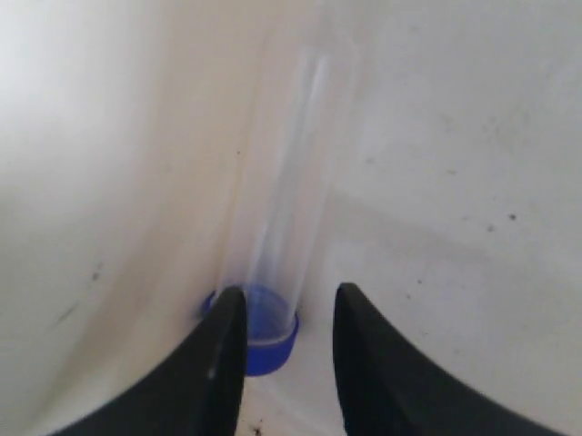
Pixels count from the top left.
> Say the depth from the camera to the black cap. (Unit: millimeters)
Can't see any black cap
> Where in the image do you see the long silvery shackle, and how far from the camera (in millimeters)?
No long silvery shackle in this image
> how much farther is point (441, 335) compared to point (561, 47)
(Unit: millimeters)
32
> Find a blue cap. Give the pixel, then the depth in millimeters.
(271, 355), 160 millimetres
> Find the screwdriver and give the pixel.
Not in this picture
